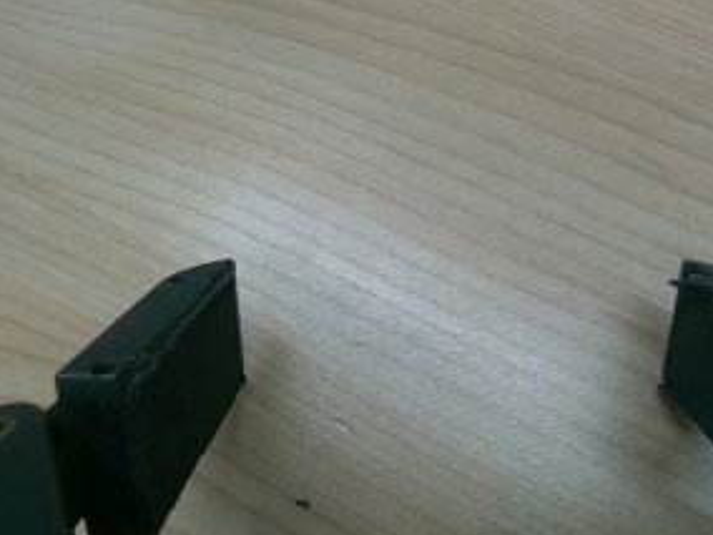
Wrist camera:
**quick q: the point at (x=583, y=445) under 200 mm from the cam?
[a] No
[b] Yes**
[b]

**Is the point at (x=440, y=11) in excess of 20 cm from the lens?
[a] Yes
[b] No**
[b]

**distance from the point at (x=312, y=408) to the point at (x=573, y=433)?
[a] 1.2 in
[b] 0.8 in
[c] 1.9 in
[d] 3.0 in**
[c]

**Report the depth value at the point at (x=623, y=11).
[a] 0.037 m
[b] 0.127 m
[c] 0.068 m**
[b]

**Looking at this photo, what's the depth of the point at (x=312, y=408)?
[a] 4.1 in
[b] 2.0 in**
[a]

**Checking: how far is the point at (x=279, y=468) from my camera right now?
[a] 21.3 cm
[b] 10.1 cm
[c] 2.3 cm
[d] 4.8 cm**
[b]

